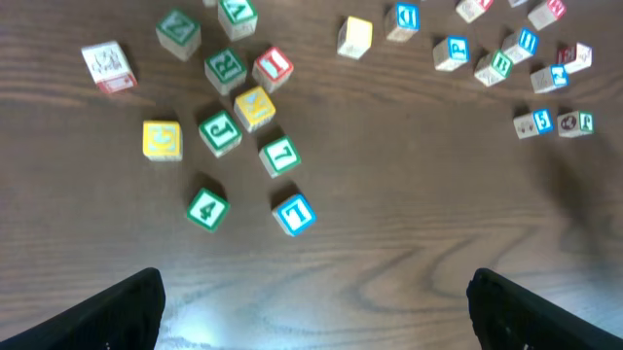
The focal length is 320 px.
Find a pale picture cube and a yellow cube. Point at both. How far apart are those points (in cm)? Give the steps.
Pale picture cube: pixel (104, 57), depth ~ 27.5 cm
Yellow cube: pixel (161, 131), depth ~ 28.2 cm
Difference across the image ~ 8.0 cm
Depth difference = 28.2 - 27.5 = 0.7 cm
Straight-line distance = sqrt(difference across the image**2 + depth difference**2) = sqrt(8.0**2 + 0.7**2) = 8.0 cm
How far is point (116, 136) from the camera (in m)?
0.298
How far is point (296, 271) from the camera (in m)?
0.332
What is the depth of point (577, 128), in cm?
44.4
